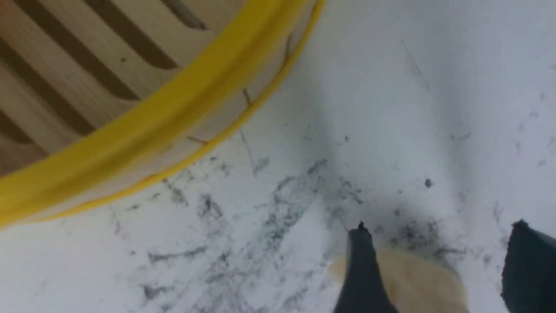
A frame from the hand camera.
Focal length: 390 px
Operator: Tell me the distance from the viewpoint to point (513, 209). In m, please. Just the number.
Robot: 0.138
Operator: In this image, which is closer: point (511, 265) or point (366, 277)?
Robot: point (366, 277)
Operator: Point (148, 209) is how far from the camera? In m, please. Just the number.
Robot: 0.130
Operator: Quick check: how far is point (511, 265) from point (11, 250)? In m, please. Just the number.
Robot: 0.156
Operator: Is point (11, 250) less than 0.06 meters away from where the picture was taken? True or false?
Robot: false
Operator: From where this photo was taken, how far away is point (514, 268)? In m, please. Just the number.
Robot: 0.116
